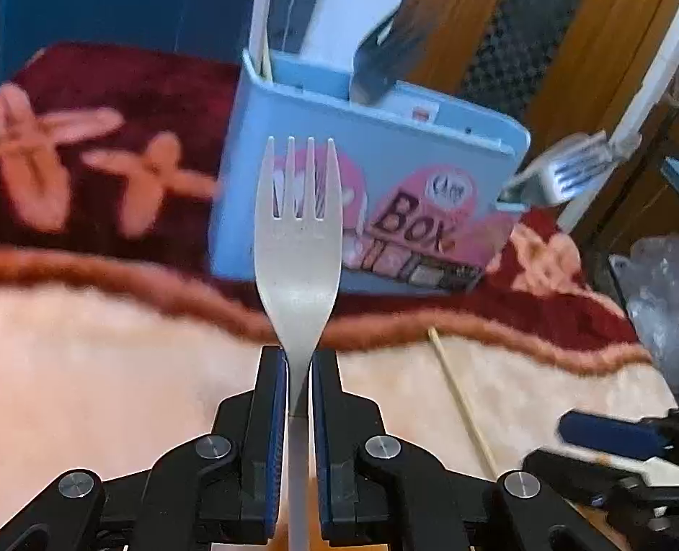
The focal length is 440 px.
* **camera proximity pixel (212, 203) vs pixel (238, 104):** pixel (238, 104)
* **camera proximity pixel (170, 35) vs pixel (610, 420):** pixel (610, 420)
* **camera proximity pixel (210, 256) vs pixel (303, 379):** pixel (303, 379)
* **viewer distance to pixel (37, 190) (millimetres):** 222
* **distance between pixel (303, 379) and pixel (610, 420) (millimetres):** 163
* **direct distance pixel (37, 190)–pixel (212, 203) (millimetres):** 114
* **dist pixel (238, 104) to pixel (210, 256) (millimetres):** 87
